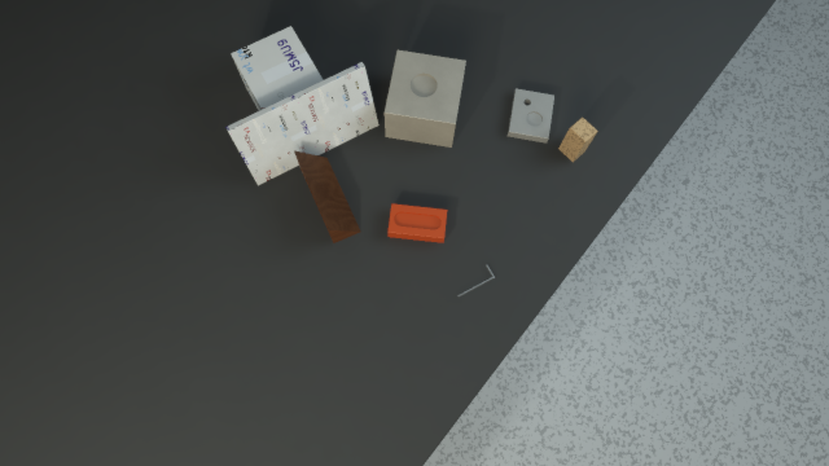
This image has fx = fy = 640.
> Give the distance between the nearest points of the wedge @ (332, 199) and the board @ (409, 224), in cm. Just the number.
3.4
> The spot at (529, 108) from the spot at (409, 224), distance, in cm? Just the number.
22.4
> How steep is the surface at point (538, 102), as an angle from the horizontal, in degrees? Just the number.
0
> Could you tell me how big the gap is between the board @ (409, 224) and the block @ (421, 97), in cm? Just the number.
9.2
